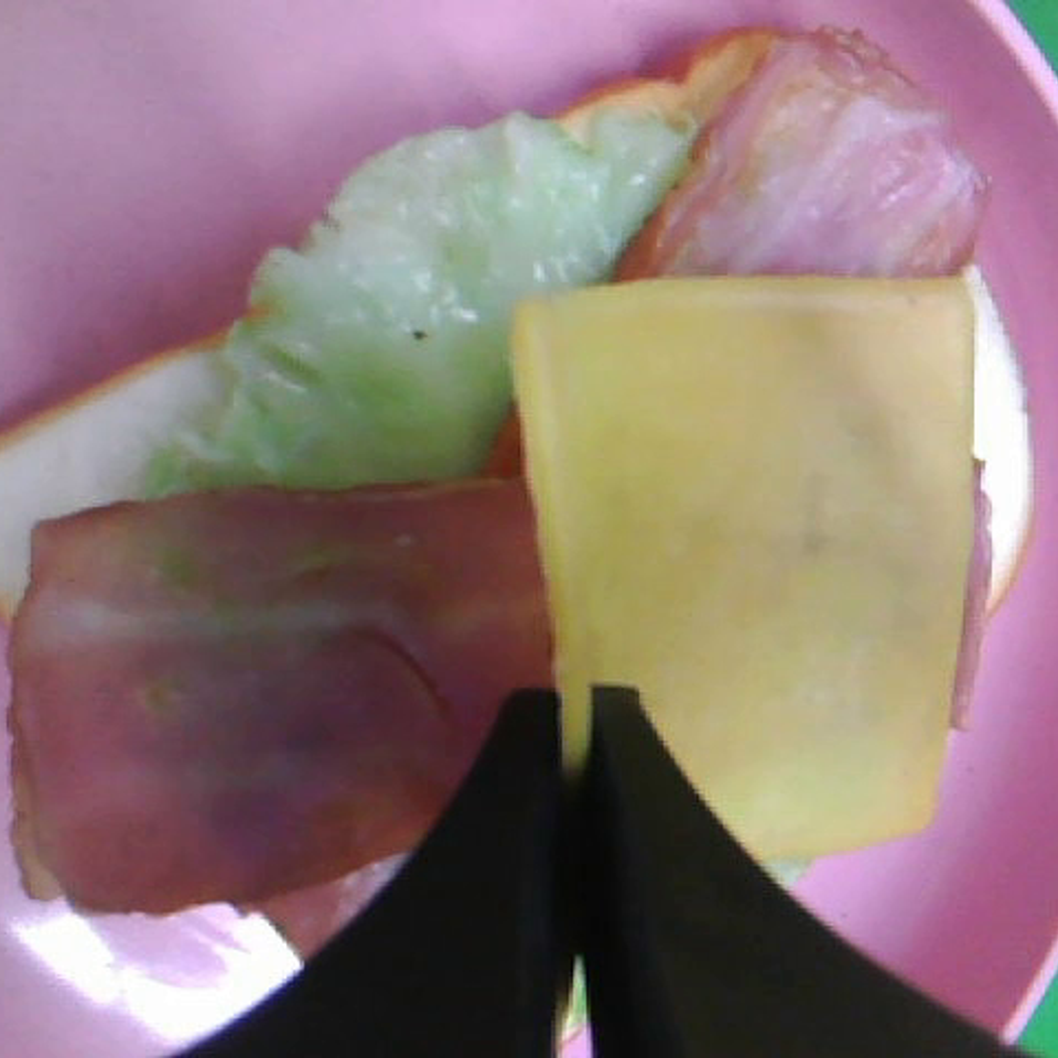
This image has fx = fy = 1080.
Q1. Would the bacon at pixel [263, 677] be in the half of this photo touching the neighbouring image if the neighbour went on the right?
A1. no

Q2. If arms enter from the left and right edges of the photo and the nearer arm always does the grasp, should the left arm take the plate at pixel [87, 170]?
A2. yes

